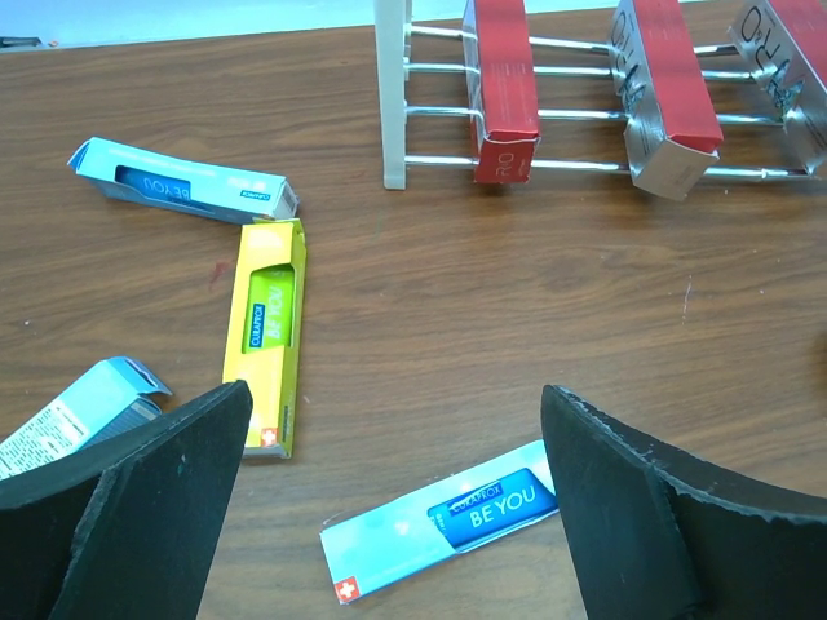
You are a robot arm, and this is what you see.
Query: aim check on the red toothpaste box at <495, 25>, tolerance 3.4 cm
Return a boolean.
Result: False
Query: From the fingertips, how far forward (along the gripper axis) is the red toothpaste box at <495, 25> in cm? A rough figure will do.
Result: 35 cm.
Query: In this wrist-cam shot, is the blue box at <455, 516> on the left or the right side of the fingers?
Result: Right.
Query: How far is it, along the gripper's heading, from the fingertips to the blue box at <455, 516> in cm? A rough figure will do.
Result: 2 cm.
